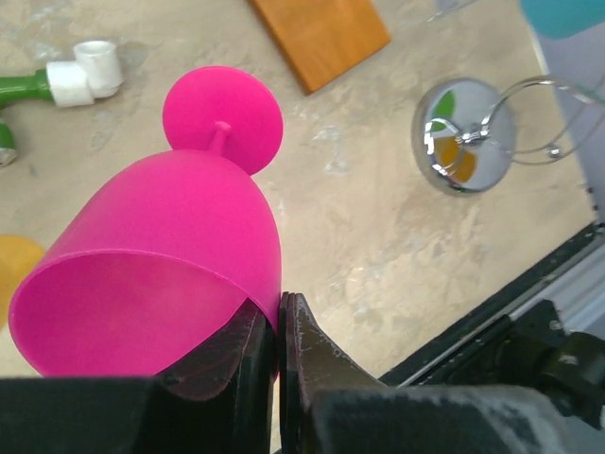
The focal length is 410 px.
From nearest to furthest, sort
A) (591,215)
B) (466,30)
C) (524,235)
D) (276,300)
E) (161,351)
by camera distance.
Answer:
1. (276,300)
2. (161,351)
3. (466,30)
4. (524,235)
5. (591,215)

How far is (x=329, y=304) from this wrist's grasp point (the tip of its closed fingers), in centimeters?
32.1

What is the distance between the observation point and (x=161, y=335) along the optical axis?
0.538ft

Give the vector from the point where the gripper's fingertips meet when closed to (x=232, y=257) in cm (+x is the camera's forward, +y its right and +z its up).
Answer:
(-2.7, -1.3, 1.6)

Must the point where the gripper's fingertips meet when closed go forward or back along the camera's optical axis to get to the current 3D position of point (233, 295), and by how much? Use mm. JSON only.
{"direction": "forward", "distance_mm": 21}

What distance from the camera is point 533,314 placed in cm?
55.3

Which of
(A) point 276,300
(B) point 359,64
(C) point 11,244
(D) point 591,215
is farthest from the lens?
(D) point 591,215

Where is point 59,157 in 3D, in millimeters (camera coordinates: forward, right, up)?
(370, -224, 64)

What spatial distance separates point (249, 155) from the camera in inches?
10.06

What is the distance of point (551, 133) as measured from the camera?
575 mm

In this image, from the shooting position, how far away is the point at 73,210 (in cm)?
37.5

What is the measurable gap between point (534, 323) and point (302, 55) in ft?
1.52

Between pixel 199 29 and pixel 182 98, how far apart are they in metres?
0.21

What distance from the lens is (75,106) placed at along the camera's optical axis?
0.37m

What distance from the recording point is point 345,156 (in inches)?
18.38

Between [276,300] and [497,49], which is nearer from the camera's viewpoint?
[276,300]

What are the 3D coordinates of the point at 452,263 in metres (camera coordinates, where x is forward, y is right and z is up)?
(0.518, 0.191, -0.047)

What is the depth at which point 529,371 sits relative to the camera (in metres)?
0.45

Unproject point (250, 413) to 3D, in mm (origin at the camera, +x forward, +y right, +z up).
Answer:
(73, -9, -34)

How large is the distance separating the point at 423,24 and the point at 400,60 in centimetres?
5.9

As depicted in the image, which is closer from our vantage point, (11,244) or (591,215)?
(11,244)

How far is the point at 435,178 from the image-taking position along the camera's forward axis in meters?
0.50

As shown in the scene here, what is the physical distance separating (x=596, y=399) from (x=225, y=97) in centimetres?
42.6

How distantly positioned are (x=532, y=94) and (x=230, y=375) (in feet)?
2.06

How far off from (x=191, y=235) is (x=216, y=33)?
1.190 feet

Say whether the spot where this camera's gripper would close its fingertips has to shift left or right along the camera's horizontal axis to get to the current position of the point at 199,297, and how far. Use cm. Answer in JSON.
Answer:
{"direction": "left", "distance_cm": 3.6}

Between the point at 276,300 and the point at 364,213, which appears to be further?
the point at 364,213
